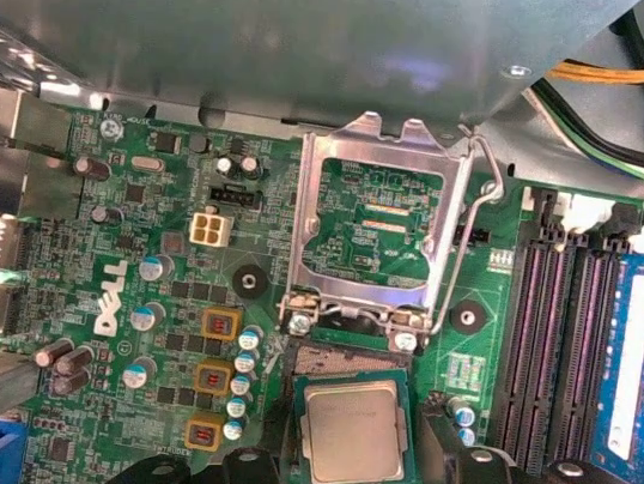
The 3D distance between point (596,19) and point (119,439) comes to 0.18 m.
The 3D distance between point (192,253) and point (370,454) comes to 0.09 m.
The 3D distance between point (257,37) and point (74,109) comes to 0.10 m.
